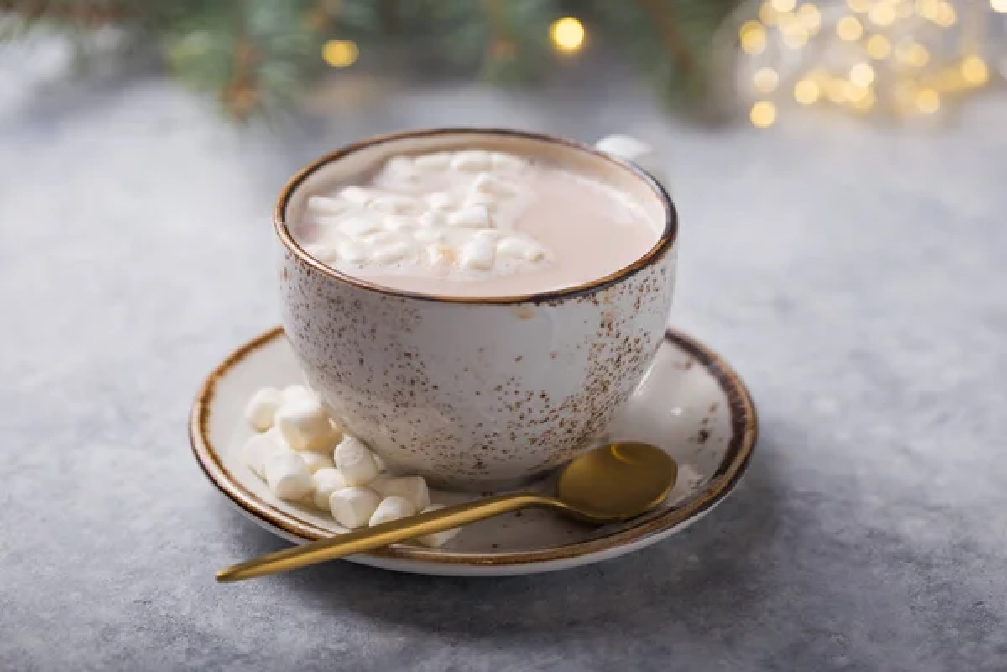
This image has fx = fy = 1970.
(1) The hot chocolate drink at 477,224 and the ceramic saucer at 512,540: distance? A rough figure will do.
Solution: About 0.09 m apart.
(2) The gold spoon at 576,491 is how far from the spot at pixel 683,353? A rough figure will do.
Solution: Somewhere around 0.08 m.
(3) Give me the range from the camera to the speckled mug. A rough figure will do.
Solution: 0.51 m, roughly.
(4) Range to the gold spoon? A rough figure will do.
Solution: I'd estimate 0.54 m.
